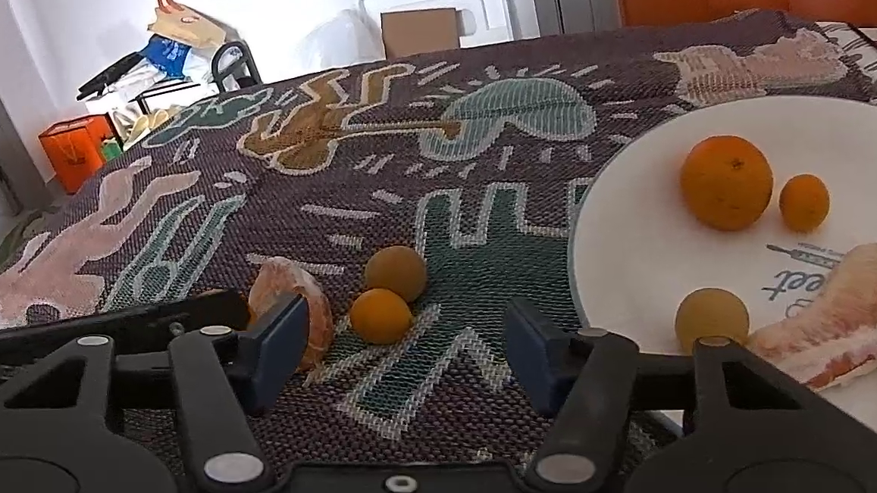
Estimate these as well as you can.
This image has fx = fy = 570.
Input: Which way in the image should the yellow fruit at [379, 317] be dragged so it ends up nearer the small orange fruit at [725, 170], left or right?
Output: Right
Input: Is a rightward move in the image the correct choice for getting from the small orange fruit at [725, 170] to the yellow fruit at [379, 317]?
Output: No
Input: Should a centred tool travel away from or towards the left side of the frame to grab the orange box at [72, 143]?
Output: Towards
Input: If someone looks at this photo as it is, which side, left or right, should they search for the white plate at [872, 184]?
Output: Right
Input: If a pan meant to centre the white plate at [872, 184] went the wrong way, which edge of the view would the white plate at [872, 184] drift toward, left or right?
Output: Right
